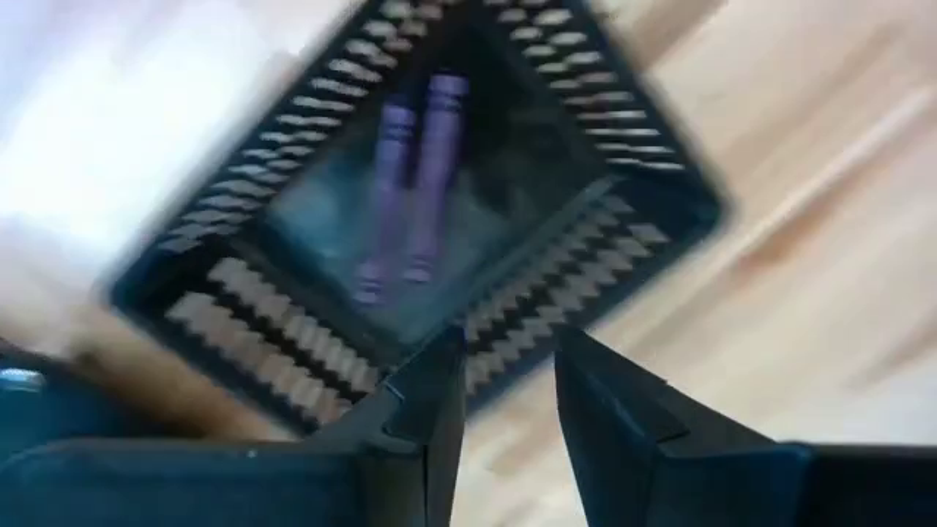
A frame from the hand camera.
In this picture, the purple crayon at pixel (447, 85) is left of the gripper or right? Answer in a sentence. -> With the gripper as reference, the purple crayon at pixel (447, 85) sits to the left.
Is the black basket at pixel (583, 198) left or right of the gripper, and by how much? Answer in a sentence. -> Lining my fingers up with the black basket takes a sideways move of 33 mm to the right.
In the image, to point at the purple crayon at pixel (447, 85), up or down for the end effector? Answer in a sentence. -> In my own camera frame, to point at the purple crayon at pixel (447, 85) I have to go up.
How far does the TCP still need to travel forward to reach the level of the purple crayon at pixel (447, 85)? Answer in a sentence. -> The approach depth from the fingertips to the purple crayon at pixel (447, 85) is about 81 mm.
How far must you still advance to be level with the black basket? Answer in a sentence. -> The approach-axis offset between the TCP and the black basket is 87 mm.
